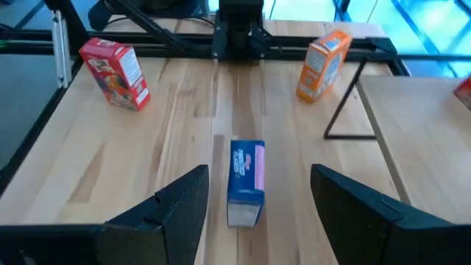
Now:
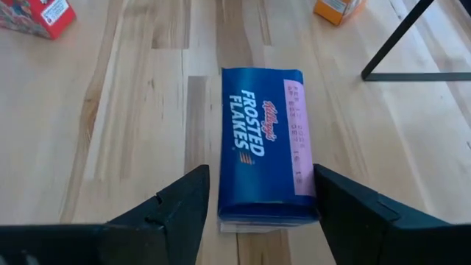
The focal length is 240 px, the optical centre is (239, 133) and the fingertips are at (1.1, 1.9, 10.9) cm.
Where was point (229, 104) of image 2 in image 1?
[233, 155]
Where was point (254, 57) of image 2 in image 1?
[255, 123]
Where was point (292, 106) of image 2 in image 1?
[257, 156]
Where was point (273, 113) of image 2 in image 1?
[249, 159]
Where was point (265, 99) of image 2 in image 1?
[247, 153]
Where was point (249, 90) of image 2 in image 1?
[241, 148]
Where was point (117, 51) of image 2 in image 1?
[173, 119]
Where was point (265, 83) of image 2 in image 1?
[248, 146]
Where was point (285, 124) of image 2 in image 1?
[254, 163]
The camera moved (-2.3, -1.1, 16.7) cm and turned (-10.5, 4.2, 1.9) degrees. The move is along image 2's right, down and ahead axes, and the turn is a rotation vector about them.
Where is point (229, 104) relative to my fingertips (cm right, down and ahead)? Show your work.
In image 1: (233, 155)
Lens distortion: small
Without the rotation = (233, 155) rotated by (10.5, -4.2, -1.9) degrees = (215, 111)
Parallax in x = 215 - 229 = -14 px
Pixels from centre = 215 - 239 = -24 px
Depth = (focal length * move right - pixels from centre * move ahead) / parallax = (240 * (-2.3) - (-24) * 16.7) / (-14) = (-552 - (-400.8)) / (-14) = -151.2 / (-14) = 10.8 cm
Right of the camera = (x - centre x) * depth / focal length = (229 - 239) * 10.8 / 240 = -0.5 cm
Down from the camera = (y - centre y) * depth / focal length = (104 - 133) * 10.8 / 240 = -1.3 cm
From the fingertips = (right, down, depth) - fingertips = (-0.5, -1.3, 10.8) - (1.1, 1.9, 10.9) = (-1.6, -3.2, -0.1) cm
Between the fingers? no
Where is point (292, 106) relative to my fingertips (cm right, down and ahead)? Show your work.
In image 1: (257, 156)
Lens distortion: small
Without the rotation = (257, 156) rotated by (10.5, -4.2, -1.9) degrees = (239, 112)
Parallax in x = 239 - 292 = -53 px
Pixels from centre = 239 - 239 = 0 px
Depth = (focal length * move right - pixels from centre * move ahead) / parallax = (240 * (-2.3) - 0 * 16.7) / (-53) = (-552 - 0) / (-53) = -552 / (-53) = 10.4 cm
Right of the camera = (x - centre x) * depth / focal length = (292 - 239) * 10.4 / 240 = 2.3 cm
Down from the camera = (y - centre y) * depth / focal length = (106 - 133) * 10.4 / 240 = -1.2 cm
From the fingertips = (right, down, depth) - fingertips = (2.3, -1.2, 10.4) - (1.1, 1.9, 10.9) = (1.2, -3.1, -0.5) cm
Between the fingers? no
